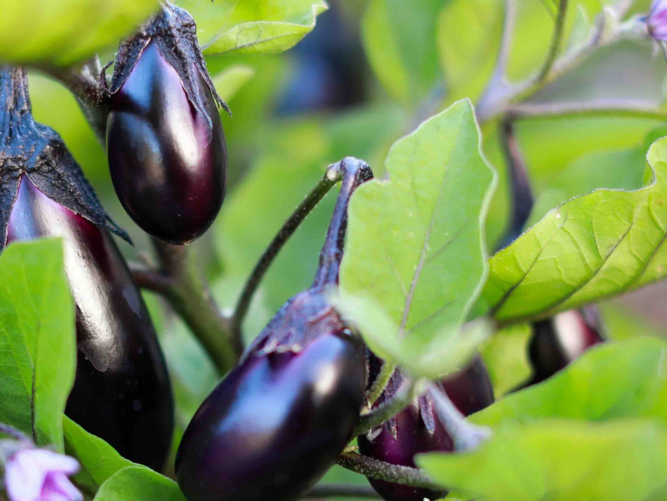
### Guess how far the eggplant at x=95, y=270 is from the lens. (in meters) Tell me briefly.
I'd say 0.396 m.

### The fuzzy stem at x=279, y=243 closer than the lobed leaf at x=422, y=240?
no

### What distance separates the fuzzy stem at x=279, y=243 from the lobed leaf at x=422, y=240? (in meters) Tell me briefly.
About 0.083 m.

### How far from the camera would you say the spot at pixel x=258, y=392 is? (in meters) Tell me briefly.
Depth: 0.352 m.

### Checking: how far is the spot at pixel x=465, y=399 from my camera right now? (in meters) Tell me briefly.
0.420 m.

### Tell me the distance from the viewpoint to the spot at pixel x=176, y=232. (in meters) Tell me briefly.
The camera is 0.381 m from the spot at pixel x=176, y=232.

